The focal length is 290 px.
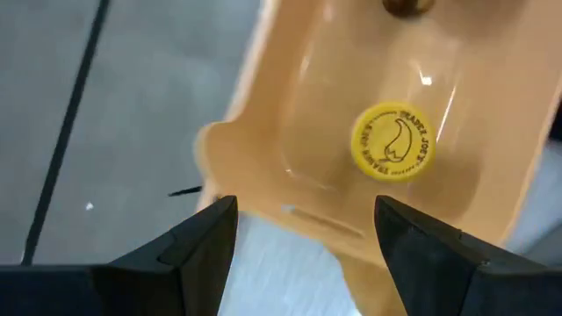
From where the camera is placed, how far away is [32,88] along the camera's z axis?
1.550m

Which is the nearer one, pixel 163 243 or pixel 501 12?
pixel 163 243

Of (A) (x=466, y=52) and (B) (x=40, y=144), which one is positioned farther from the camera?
(B) (x=40, y=144)

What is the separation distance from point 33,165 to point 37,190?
0.460 ft

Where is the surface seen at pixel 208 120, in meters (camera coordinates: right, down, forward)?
(-0.328, -0.177, 1.257)

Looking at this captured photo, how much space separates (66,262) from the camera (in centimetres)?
142.0

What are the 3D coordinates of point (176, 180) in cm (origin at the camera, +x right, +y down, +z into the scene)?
(-47.7, 8.8, 127.8)

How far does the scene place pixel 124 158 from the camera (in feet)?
4.478

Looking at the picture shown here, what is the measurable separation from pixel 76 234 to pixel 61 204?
0.182 metres

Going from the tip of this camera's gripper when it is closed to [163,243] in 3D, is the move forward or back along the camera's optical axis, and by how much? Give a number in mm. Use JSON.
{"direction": "back", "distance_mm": 43}

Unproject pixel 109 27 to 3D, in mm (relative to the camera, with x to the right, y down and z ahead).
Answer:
(-882, -677, 1430)

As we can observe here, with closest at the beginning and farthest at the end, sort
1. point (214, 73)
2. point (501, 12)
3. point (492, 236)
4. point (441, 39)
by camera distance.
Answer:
1. point (492, 236)
2. point (501, 12)
3. point (441, 39)
4. point (214, 73)

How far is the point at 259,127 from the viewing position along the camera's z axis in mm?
252

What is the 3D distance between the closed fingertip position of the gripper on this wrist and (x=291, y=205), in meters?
0.111

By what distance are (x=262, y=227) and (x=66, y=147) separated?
1628 mm

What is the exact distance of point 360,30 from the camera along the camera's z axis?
0.889 feet

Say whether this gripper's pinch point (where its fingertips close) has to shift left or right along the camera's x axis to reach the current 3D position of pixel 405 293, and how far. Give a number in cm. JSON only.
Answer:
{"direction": "right", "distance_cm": 2.7}

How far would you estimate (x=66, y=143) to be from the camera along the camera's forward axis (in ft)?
4.835

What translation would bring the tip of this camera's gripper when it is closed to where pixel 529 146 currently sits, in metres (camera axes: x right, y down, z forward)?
(0.113, -0.026, 0.030)

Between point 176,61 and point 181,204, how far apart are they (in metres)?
0.662

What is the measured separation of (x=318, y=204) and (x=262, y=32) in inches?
5.96

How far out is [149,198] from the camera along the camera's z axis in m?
1.309

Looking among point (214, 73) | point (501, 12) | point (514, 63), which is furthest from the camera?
point (214, 73)

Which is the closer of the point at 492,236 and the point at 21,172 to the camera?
the point at 492,236

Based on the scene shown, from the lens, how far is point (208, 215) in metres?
0.085

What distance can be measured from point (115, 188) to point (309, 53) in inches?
54.79

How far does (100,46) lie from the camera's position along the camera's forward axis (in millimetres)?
1440
